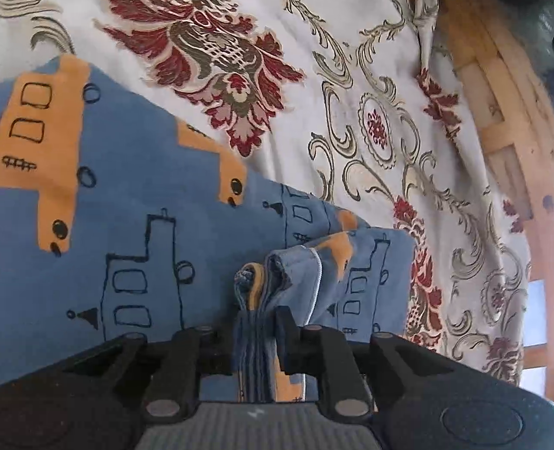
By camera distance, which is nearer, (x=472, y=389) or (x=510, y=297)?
(x=472, y=389)

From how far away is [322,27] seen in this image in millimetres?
321

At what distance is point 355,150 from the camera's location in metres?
0.30

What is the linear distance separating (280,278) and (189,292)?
0.04m

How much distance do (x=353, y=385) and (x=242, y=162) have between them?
0.513ft

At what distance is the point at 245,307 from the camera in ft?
0.47

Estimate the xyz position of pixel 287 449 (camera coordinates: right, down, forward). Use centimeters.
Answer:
(0.3, 4.1, 4.8)

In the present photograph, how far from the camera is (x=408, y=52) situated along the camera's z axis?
38.3 centimetres

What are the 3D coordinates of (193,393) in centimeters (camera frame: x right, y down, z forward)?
(-1.9, 3.9, 6.5)

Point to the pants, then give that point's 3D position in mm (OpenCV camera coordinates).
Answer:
(116, 214), at (-72, -5, 131)

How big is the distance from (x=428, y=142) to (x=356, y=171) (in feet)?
0.58

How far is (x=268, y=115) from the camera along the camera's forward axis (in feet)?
0.74

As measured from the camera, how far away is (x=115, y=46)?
0.15 metres

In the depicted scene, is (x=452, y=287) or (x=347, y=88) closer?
(x=347, y=88)

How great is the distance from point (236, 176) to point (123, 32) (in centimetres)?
12.0

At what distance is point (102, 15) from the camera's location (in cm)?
14.9

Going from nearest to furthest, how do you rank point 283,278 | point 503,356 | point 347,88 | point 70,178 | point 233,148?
point 70,178
point 283,278
point 233,148
point 347,88
point 503,356

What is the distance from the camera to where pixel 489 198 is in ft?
1.16
